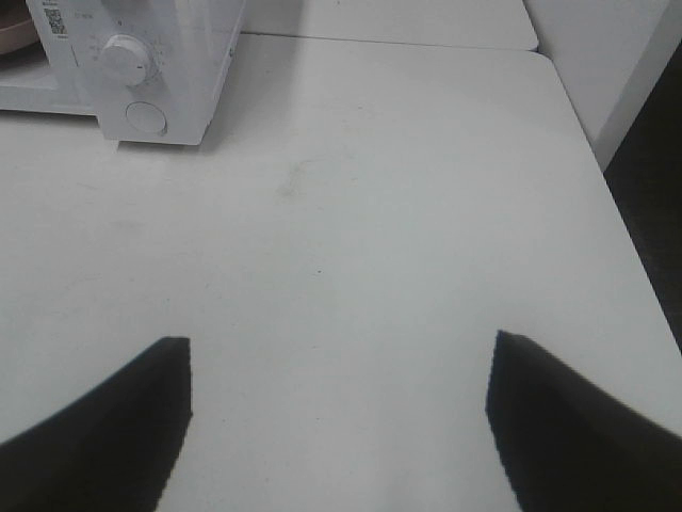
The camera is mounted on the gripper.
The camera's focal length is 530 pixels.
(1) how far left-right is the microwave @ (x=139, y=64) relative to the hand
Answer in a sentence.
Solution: Centering the tool tip on the microwave calls for a sideways translation of 6.1 inches left.
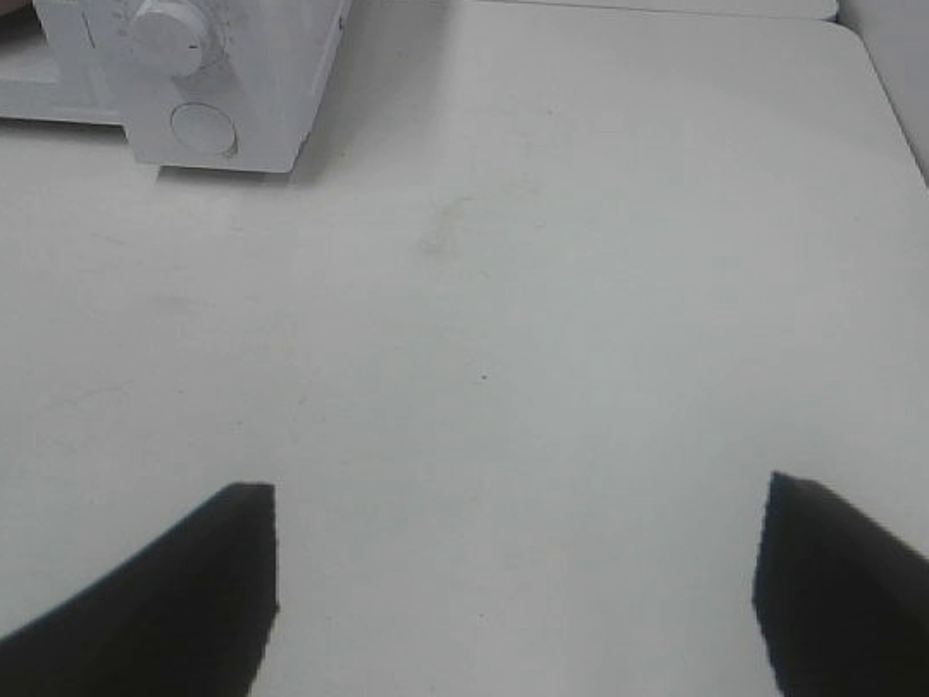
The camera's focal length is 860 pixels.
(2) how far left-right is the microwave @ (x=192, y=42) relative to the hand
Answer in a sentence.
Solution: Centering the tool tip on the microwave calls for a sideways translation of 6.1 inches left.
